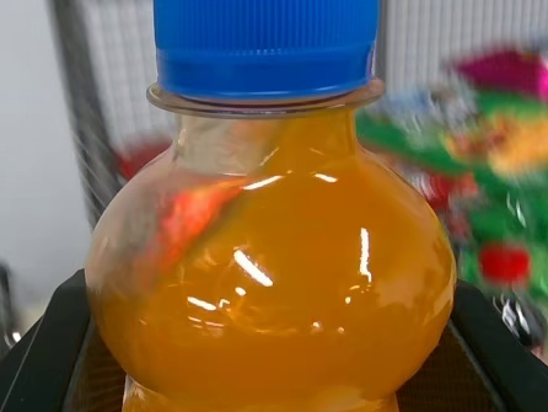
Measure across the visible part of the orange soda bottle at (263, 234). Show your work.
True size: about 5.1 cm
Edge pixels: (95, 234), (442, 234)
Apparent size = 442 - 95 = 347 px
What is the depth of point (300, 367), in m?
0.06
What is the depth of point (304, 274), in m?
0.06
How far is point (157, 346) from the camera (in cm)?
6.4
